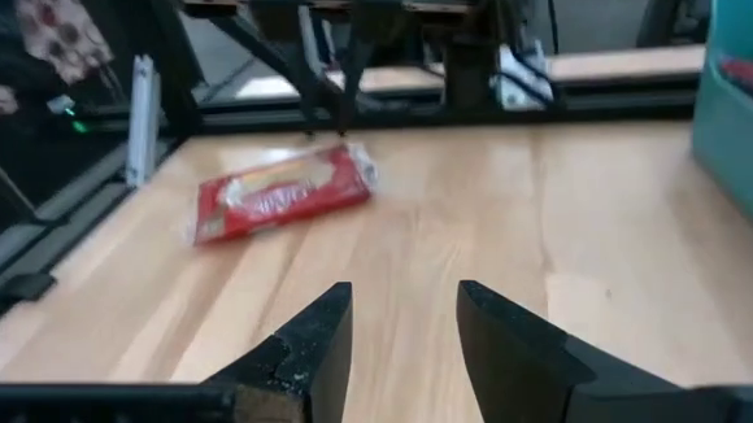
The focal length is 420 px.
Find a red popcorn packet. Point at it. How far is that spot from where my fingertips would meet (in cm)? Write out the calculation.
Where the fingertips would meet: pixel (404, 296), depth ≈ 10.9 cm
Red popcorn packet: pixel (266, 196), depth ≈ 38.7 cm
Forward = object depth − fingertip depth = 38.7 − 10.9 = 27.8 cm
Right of the fingertips ≈ -10.0 cm
Down from the fingertips ≈ -4.5 cm
Straight-line distance = √(forward² + right² + down²) = √(27.8² + (-10.0)² + (-4.5)²) = 29.9 cm
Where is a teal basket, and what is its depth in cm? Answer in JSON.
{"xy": [734, 123], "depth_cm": 28.9}
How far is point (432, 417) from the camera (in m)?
0.223
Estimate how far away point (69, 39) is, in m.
2.132
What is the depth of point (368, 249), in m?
0.331
